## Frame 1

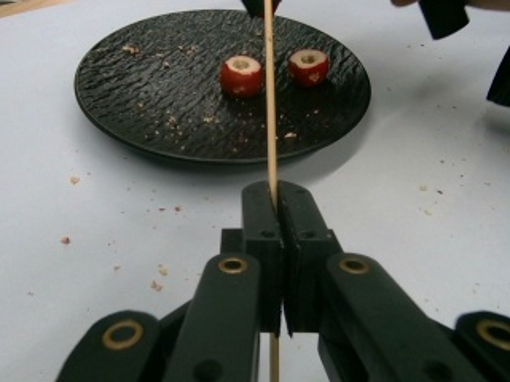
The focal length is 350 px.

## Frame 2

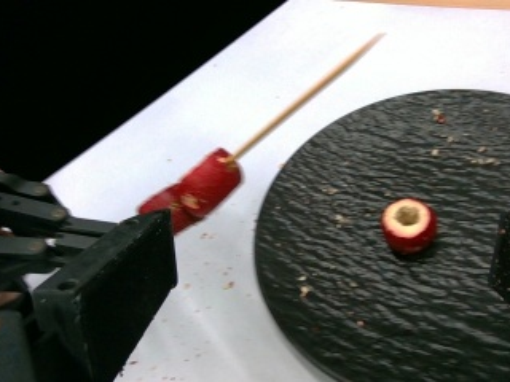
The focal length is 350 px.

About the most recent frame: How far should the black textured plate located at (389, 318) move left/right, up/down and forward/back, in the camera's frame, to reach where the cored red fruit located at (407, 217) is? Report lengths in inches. right 0.6in, then up 2.0in, then forward 0.8in
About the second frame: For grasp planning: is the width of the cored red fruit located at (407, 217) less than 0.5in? no
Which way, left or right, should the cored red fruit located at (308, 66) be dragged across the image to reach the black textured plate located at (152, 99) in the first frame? left
